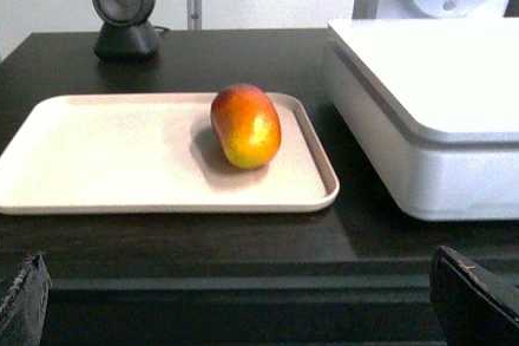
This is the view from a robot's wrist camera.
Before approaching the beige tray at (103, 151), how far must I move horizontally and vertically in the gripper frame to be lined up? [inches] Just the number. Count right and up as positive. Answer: (-3.9, -6.6)
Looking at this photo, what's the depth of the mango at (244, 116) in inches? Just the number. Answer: 16.8
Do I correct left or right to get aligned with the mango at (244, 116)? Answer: right
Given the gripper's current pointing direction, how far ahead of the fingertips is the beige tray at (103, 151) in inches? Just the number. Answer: 13.5
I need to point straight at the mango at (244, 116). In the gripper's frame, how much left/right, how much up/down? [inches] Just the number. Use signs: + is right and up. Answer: (1.5, -4.5)
